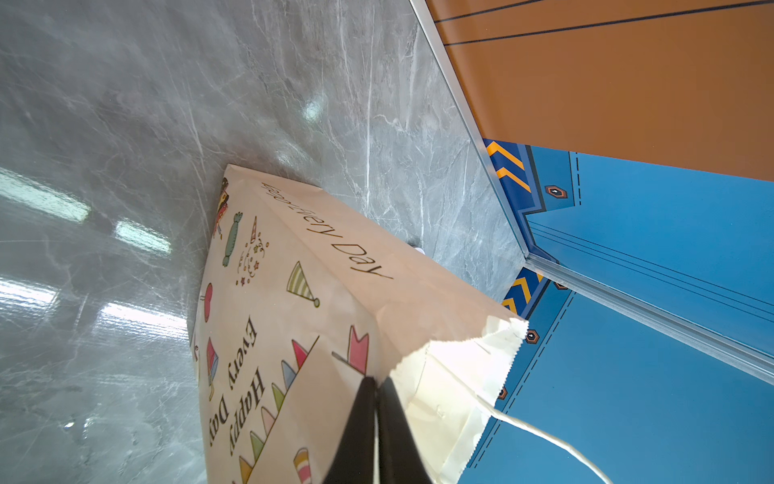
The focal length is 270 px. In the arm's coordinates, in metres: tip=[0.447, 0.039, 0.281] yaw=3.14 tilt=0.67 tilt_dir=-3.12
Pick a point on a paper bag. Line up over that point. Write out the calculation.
Paper bag: pixel (326, 305)
Spot straight below the gripper: (230, 207)
Error right in the picture ~ -0.001 m
Error up in the picture ~ 0.015 m (measured in the arm's xy plane; from this camera angle, the point appears below the landing spot)
Picture right, in the arm's axes = (cos(yaw), sin(yaw)) = (cos(3.14), sin(3.14)) = (-1.000, 0.002)
Picture up, in the arm's axes = (-sin(yaw), cos(yaw)) = (-0.002, -1.000)
Move = error right * picture right + error up * picture up = -0.001 * (-1.000, 0.002) + 0.015 * (-0.002, -1.000) = (0.001, -0.015) m
Target = tip + move = (0.447, 0.039) + (0.001, -0.015) = (0.448, 0.024) m
Length of the move = sqrt(0.001**2 + (-0.015)**2) = 0.015 m
Lined up before the move (within 0.02 m)? 0.015 < 0.02, so yes
